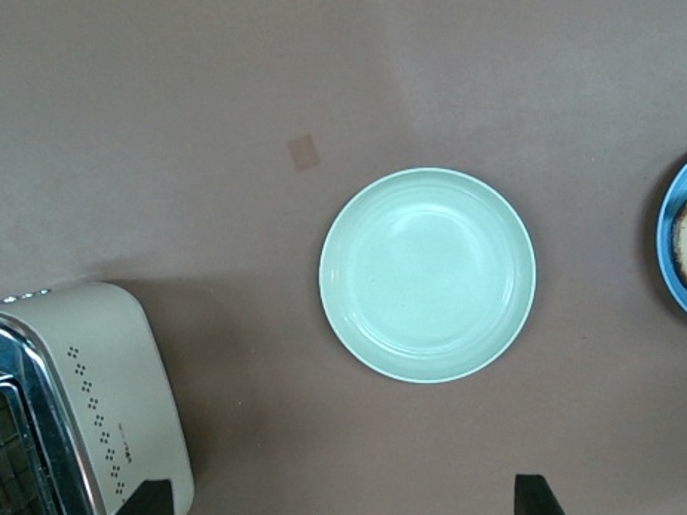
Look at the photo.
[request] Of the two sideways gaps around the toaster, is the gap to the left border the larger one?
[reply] No
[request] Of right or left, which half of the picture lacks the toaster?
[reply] Right
